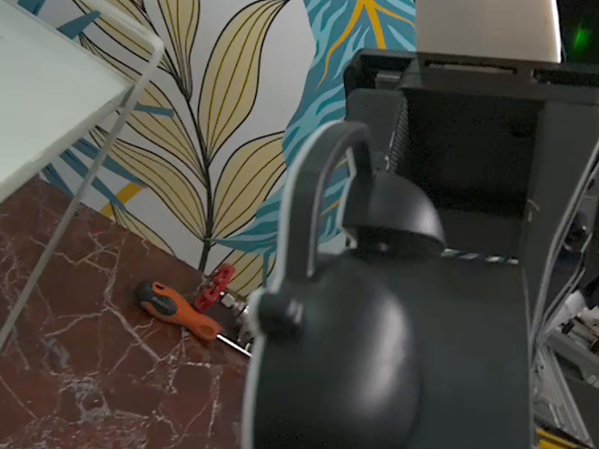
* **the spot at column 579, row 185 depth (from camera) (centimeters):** 15.3
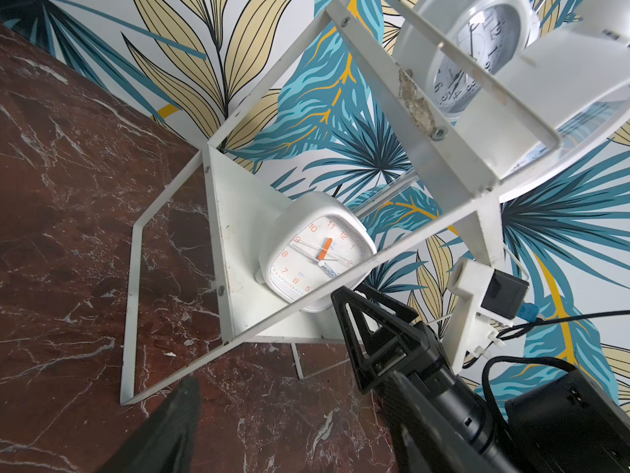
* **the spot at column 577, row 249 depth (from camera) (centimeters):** 66.5
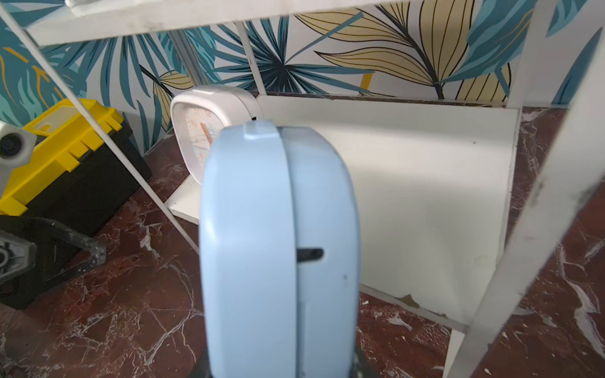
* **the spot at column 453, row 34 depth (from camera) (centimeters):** 52.4
